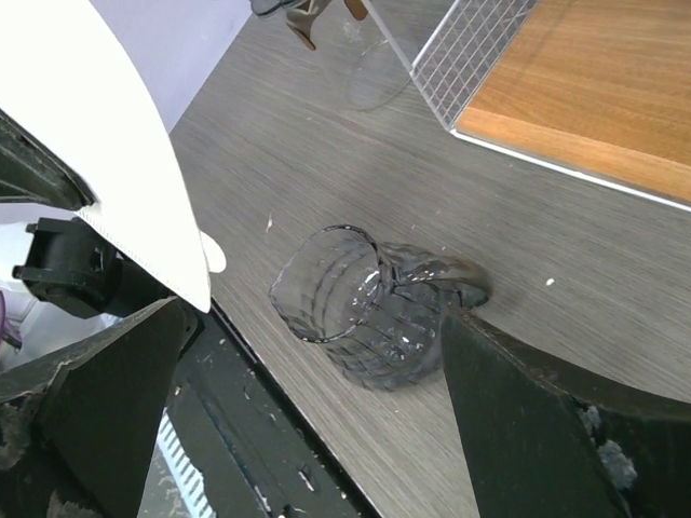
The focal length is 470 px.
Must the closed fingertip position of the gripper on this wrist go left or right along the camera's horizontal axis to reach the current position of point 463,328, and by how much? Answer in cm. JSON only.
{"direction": "right", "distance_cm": 4.4}

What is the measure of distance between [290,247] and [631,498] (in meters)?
0.403

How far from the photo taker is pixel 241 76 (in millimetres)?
628

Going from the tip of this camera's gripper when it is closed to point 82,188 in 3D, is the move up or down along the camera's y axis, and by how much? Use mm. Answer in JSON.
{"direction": "up", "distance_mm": 43}

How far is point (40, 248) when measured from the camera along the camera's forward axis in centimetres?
42.2

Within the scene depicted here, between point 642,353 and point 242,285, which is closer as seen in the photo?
point 642,353

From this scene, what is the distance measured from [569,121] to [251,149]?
0.351 meters

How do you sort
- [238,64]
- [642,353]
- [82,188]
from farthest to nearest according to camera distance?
[238,64]
[642,353]
[82,188]

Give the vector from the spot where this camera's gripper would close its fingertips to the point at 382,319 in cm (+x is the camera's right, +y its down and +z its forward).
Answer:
(3.4, 1.8, 12.3)

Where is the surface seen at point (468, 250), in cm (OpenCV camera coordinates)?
(8.9, -0.6, 34.8)

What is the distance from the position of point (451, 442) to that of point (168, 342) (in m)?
0.229

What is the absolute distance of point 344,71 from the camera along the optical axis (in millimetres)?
505

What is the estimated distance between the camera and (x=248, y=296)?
0.462 meters

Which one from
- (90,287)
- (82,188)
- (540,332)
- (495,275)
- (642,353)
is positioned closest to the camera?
(82,188)

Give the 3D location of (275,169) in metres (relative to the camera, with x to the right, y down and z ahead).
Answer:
(-0.077, -0.098, 0.511)

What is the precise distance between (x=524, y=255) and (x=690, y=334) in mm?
100

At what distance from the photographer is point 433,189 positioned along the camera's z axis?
385 mm

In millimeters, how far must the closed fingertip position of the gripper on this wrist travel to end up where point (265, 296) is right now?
309

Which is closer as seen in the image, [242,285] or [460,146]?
[460,146]

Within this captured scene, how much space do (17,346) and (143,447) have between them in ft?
2.579

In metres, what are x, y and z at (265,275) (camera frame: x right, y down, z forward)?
(-0.080, 0.017, 0.461)

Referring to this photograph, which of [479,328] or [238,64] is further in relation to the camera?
[238,64]

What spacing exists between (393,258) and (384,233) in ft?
0.362

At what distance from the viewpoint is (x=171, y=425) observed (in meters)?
0.452

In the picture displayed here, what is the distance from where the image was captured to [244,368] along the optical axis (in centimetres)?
42.8

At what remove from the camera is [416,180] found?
39.8 cm

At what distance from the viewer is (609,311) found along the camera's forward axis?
283 millimetres
